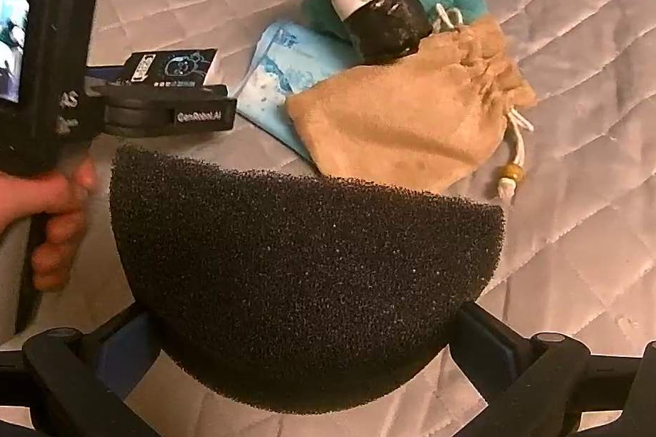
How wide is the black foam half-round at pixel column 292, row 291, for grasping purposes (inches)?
Looks like 2.4 inches.
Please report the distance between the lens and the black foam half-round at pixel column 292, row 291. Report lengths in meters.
Close to 0.124 meters.
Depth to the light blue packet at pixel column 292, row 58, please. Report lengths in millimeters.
Somewhere near 328 millimeters.
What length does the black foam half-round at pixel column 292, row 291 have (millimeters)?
Roughly 86 millimeters.
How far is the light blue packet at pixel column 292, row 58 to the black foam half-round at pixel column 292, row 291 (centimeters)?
Straight line: 22.8 centimeters.
